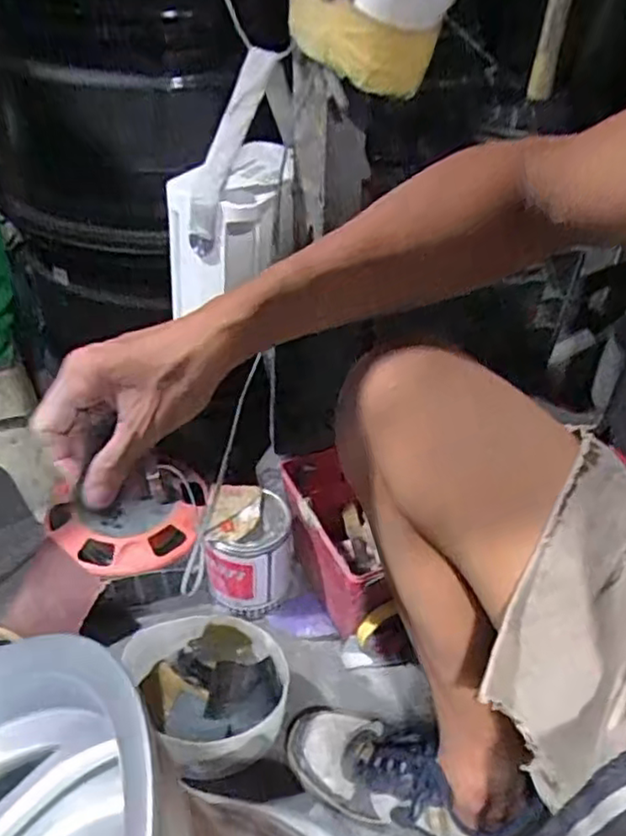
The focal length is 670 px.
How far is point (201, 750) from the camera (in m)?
0.656
